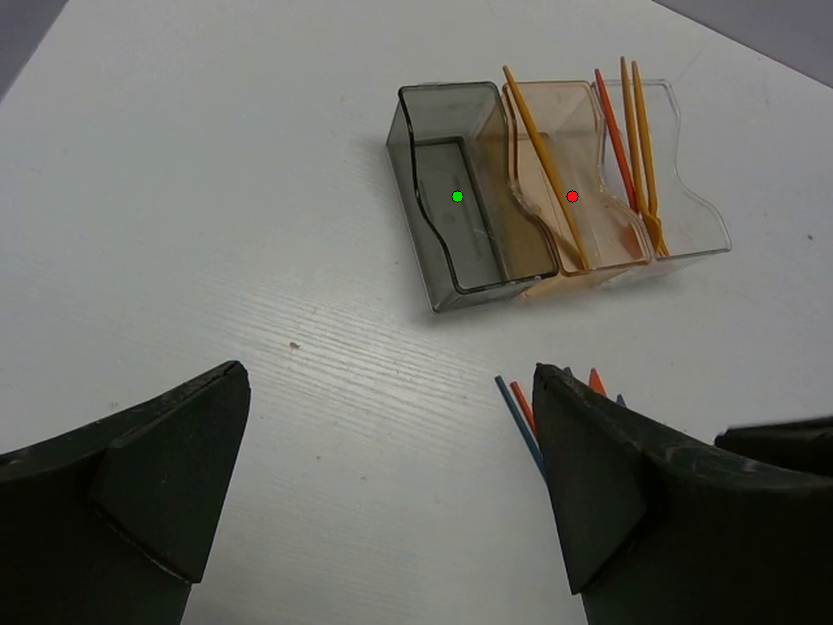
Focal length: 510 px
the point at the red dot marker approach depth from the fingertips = 29.0 cm
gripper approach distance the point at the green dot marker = 26.9 cm
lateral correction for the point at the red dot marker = right: 15.1 cm
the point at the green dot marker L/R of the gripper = right
